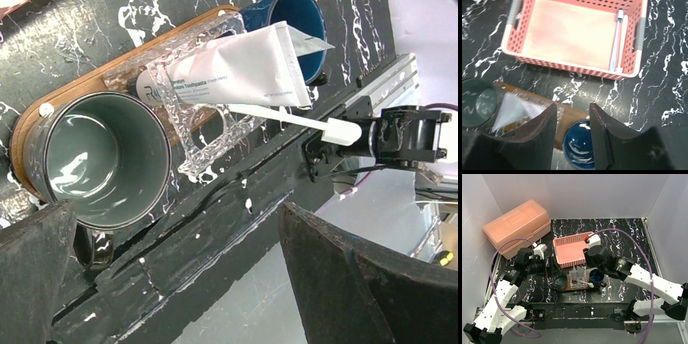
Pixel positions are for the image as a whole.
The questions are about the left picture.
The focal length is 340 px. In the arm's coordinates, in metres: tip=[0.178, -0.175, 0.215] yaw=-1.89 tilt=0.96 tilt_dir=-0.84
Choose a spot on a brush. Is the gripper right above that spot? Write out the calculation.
Brush: pixel (295, 119)
Where the gripper would land: (60, 175)
Gap right in the picture ~ 0.165 m
Gap up in the picture ~ 0.047 m
Picture right, in the arm's axes = (cos(yaw), sin(yaw)) = (cos(-1.89), sin(-1.89)) = (-0.314, -0.949)
Picture up, in the arm's axes = (-sin(yaw), cos(yaw)) = (0.949, -0.314)
Move = gap right * picture right + gap up * picture up = 0.165 * (-0.314, -0.949) + 0.047 * (0.949, -0.314) = (-0.007, -0.171) m
Target = tip + move = (0.178, -0.175) + (-0.007, -0.171) = (0.171, -0.346) m
Length of the move = sqrt((-0.007)**2 + (-0.171)**2) = 0.171 m
Lined up (within 0.02 m)? 0.171 >= 0.02, so no
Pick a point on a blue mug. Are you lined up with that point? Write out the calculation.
Blue mug: pixel (295, 13)
Where the gripper would land: (60, 175)
Gap right in the picture ~ 0.218 m
Gap up in the picture ~ 0.157 m
Picture right, in the arm's axes = (cos(yaw), sin(yaw)) = (cos(-1.89), sin(-1.89)) = (-0.314, -0.949)
Picture up, in the arm's axes = (-sin(yaw), cos(yaw)) = (0.949, -0.314)
Move = gap right * picture right + gap up * picture up = 0.218 * (-0.314, -0.949) + 0.157 * (0.949, -0.314) = (0.081, -0.256) m
Target = tip + move = (0.178, -0.175) + (0.081, -0.256) = (0.259, -0.431) m
Length of the move = sqrt(0.081**2 + (-0.256)**2) = 0.269 m
Lined up (within 0.02 m)? 0.269 >= 0.02, so no
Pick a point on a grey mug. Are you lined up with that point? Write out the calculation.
Grey mug: pixel (105, 157)
Where the gripper would land: (60, 175)
Gap right in the picture ~ 0.037 m
Gap up in the picture ~ 0.014 m
Picture right, in the arm's axes = (cos(yaw), sin(yaw)) = (cos(-1.89), sin(-1.89)) = (-0.314, -0.949)
Picture up, in the arm's axes = (-sin(yaw), cos(yaw)) = (0.949, -0.314)
Move = gap right * picture right + gap up * picture up = 0.037 * (-0.314, -0.949) + 0.014 * (0.949, -0.314) = (0.002, -0.040) m
Target = tip + move = (0.178, -0.175) + (0.002, -0.040) = (0.180, -0.215) m
Length of the move = sqrt(0.002**2 + (-0.040)**2) = 0.040 m
Lined up (within 0.02 m)? 0.040 >= 0.02, so no
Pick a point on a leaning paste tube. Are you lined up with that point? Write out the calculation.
Leaning paste tube: pixel (232, 73)
Where the gripper would land: (60, 175)
Gap right in the picture ~ 0.067 m
Gap up in the picture ~ 0.071 m
Picture right, in the arm's axes = (cos(yaw), sin(yaw)) = (cos(-1.89), sin(-1.89)) = (-0.314, -0.949)
Picture up, in the arm's axes = (-sin(yaw), cos(yaw)) = (0.949, -0.314)
Move = gap right * picture right + gap up * picture up = 0.067 * (-0.314, -0.949) + 0.071 * (0.949, -0.314) = (0.046, -0.086) m
Target = tip + move = (0.178, -0.175) + (0.046, -0.086) = (0.224, -0.261) m
Length of the move = sqrt(0.046**2 + (-0.086)**2) = 0.098 m
Lined up (within 0.02 m)? 0.098 >= 0.02, so no
